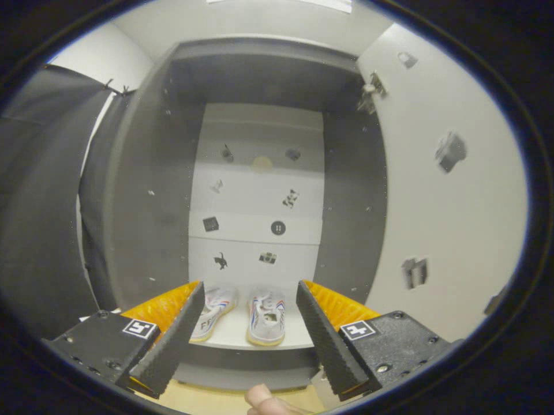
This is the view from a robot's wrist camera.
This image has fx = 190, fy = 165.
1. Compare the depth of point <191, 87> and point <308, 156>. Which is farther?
point <308, 156>
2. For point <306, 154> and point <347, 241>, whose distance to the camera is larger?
point <306, 154>
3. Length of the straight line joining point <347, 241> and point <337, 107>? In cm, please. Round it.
37
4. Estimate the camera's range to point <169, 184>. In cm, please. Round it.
31
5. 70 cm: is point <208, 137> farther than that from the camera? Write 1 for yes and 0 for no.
0
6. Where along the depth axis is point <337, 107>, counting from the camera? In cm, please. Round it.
40
